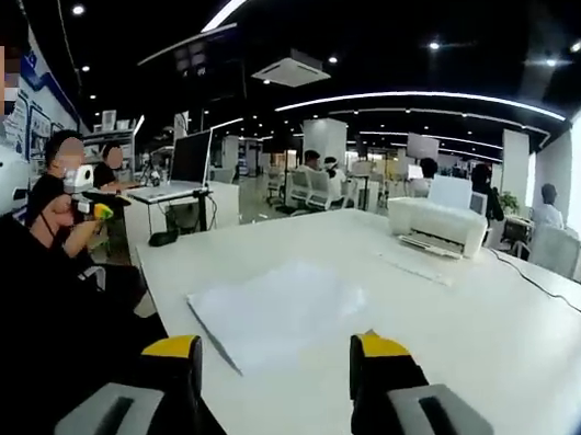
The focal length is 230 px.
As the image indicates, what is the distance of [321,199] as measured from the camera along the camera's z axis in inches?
138.10

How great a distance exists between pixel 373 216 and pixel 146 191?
3.811 feet

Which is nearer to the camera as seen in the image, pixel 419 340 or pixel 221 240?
pixel 419 340

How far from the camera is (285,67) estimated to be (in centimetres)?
295.1

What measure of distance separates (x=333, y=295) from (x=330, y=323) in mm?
95

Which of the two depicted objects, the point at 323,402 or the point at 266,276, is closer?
the point at 323,402

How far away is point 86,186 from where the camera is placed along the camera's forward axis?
0.39 metres

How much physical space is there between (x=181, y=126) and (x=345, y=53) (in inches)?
113.50

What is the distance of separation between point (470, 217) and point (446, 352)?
60.5cm

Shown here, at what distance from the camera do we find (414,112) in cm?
468.1

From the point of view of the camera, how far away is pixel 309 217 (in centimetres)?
111.5

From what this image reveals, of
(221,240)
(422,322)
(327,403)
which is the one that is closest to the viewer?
(327,403)

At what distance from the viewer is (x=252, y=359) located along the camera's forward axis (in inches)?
10.57

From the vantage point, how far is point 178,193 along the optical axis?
2.628 ft

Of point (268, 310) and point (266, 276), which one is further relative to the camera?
point (266, 276)

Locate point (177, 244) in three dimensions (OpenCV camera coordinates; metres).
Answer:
(-0.359, 0.084, 0.665)

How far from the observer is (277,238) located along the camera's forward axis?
781 mm

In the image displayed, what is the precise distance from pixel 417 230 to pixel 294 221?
0.53 meters

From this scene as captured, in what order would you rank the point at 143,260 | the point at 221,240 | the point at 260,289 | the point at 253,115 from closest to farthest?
the point at 260,289 → the point at 143,260 → the point at 221,240 → the point at 253,115

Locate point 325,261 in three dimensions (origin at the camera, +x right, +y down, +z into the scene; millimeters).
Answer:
(94, 118, 614)

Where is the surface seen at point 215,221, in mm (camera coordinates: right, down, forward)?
(-757, 39, 2247)

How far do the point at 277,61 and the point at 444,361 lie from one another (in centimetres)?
356.6

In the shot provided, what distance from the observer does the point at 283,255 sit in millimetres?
642
